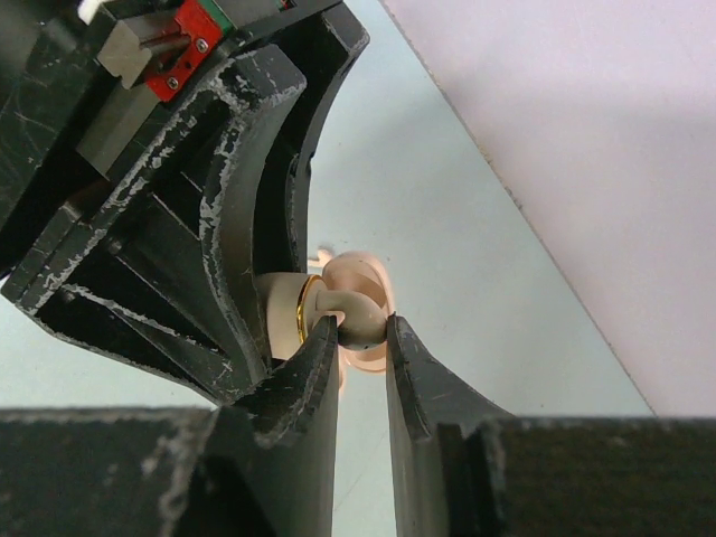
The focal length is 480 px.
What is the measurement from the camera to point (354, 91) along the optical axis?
599 mm

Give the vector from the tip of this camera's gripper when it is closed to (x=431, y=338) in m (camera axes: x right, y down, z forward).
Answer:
(0.081, 0.061, 0.395)

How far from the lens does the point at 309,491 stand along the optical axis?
61 mm

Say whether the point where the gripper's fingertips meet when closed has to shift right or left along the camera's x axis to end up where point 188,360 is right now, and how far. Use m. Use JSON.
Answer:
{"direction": "left", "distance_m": 0.054}

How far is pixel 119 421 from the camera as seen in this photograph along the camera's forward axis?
0.034 metres

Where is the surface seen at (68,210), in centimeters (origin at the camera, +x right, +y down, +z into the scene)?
(-6.1, -1.2, 10.2)

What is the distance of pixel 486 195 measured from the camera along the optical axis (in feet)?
2.209

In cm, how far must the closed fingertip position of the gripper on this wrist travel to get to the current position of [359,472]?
36.1

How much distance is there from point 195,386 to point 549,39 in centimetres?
59.6

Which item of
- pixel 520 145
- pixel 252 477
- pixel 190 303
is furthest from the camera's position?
pixel 520 145

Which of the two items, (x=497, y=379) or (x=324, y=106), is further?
(x=497, y=379)

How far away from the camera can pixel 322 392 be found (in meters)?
0.090

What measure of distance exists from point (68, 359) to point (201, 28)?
366mm

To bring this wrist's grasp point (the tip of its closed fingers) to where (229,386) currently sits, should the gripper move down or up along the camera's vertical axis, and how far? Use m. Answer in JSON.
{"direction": "down", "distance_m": 0.019}

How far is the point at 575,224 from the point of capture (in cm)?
67.1

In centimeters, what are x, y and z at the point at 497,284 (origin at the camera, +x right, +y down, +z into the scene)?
(18.4, 2.1, 63.2)

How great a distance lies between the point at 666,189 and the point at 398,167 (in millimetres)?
326

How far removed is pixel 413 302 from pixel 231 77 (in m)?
0.488

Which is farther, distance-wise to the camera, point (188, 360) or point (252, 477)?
point (188, 360)

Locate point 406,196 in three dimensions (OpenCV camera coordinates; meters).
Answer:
(0.060, -0.089, 0.594)

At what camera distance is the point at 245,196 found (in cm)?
10.5

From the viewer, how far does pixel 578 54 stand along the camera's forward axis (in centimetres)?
56.3

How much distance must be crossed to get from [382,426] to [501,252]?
30.2 cm

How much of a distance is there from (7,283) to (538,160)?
0.653 metres

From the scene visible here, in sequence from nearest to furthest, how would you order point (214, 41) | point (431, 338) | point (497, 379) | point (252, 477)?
point (252, 477), point (214, 41), point (431, 338), point (497, 379)

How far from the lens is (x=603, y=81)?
559mm

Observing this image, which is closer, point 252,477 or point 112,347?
point 252,477
